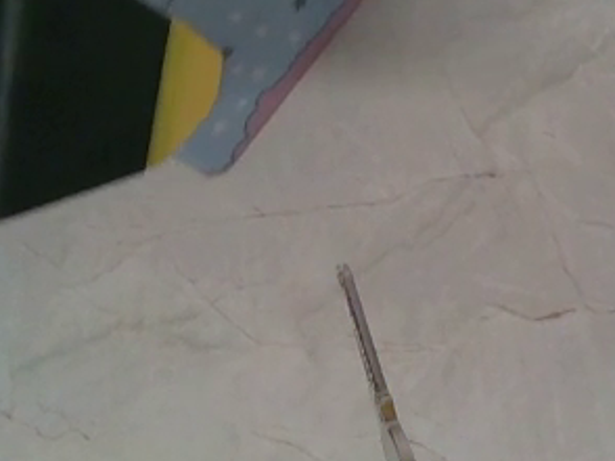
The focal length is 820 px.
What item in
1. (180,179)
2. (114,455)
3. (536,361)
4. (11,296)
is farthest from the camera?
(11,296)

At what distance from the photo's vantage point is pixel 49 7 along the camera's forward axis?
6.57 inches

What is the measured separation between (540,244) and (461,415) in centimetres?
6.0

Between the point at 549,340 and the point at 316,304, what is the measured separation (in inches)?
3.47

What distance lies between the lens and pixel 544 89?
0.273 metres

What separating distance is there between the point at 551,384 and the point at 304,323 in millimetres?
95

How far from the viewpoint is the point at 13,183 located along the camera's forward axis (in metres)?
0.175

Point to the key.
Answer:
[367, 350]

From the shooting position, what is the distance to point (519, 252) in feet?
0.856

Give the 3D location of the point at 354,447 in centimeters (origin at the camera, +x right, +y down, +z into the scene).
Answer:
(1.6, 7.2, 27.4)

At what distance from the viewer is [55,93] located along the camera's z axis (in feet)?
0.569

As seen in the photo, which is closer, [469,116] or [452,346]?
[452,346]

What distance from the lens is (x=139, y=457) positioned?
0.325 m

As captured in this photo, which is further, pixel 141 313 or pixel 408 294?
pixel 141 313

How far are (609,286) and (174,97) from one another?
0.140 m

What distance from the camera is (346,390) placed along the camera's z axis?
0.925 ft

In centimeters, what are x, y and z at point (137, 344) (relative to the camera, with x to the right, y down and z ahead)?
(-6.8, 4.6, 34.4)

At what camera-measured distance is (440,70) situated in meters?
0.300
